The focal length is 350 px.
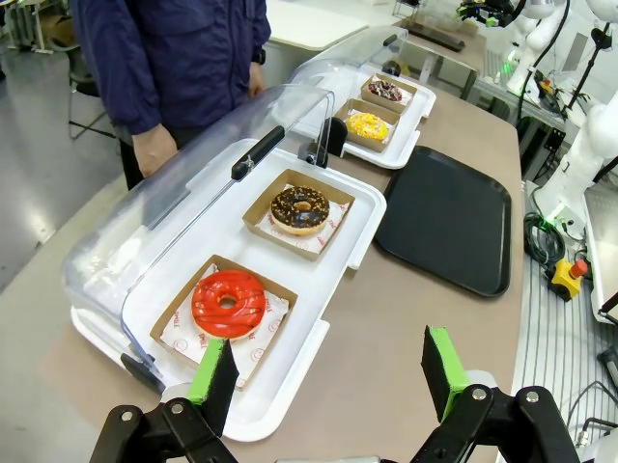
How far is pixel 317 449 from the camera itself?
0.349 m

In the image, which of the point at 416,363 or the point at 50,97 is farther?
the point at 50,97

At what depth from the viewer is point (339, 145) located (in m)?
0.675

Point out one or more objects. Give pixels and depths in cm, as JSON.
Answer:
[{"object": "red donut", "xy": [229, 304], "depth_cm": 42.7}]

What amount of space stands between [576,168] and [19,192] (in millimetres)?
2532

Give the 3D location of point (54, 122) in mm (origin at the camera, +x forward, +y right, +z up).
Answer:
(1952, -1829, 826)

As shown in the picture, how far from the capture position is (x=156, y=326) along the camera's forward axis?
0.396 meters

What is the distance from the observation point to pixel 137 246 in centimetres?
29.0

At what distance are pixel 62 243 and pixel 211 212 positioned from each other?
136.8 cm

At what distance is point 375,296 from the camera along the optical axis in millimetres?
496

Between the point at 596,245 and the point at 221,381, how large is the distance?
1.070 metres

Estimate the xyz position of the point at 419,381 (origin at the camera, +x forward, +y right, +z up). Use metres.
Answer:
(0.419, 0.146, -0.191)

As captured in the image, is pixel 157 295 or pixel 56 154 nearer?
pixel 157 295

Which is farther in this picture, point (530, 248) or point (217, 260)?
point (530, 248)

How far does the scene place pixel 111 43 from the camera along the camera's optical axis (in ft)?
1.485

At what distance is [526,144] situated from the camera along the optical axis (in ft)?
6.357

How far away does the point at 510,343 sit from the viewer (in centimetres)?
46.7

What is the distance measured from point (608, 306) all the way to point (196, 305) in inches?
34.20
